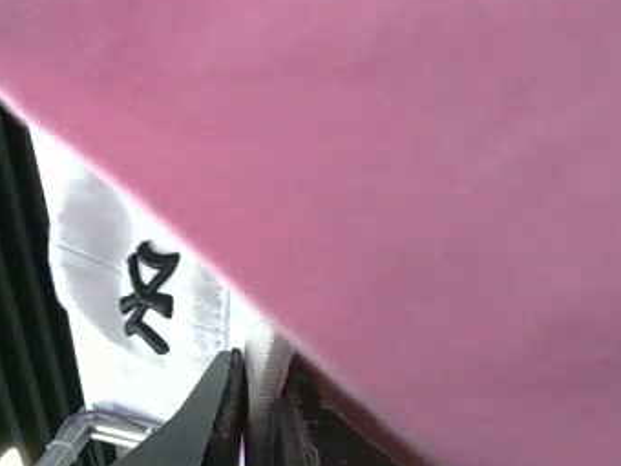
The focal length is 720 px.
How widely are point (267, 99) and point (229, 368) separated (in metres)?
0.05

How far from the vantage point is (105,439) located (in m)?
1.09

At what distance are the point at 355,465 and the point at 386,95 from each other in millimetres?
44

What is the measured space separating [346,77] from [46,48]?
0.04 meters

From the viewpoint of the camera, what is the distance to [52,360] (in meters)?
3.03

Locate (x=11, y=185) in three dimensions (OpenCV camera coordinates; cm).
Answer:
(-112.6, -17.9, 263.4)

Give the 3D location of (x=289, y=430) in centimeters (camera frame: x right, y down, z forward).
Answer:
(-0.3, 2.8, 10.1)

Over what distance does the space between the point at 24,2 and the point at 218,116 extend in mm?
35

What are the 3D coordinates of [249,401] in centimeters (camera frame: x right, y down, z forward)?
(-1.0, 2.8, 11.8)

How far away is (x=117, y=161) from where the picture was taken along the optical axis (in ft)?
0.30

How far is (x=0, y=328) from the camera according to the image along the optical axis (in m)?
2.70

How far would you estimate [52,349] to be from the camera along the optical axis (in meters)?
3.02

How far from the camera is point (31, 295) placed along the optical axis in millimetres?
2849

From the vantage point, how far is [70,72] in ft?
0.32

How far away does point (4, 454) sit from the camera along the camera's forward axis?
9.154 ft

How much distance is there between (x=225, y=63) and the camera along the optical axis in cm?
9.5

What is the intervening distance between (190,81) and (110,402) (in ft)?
3.57
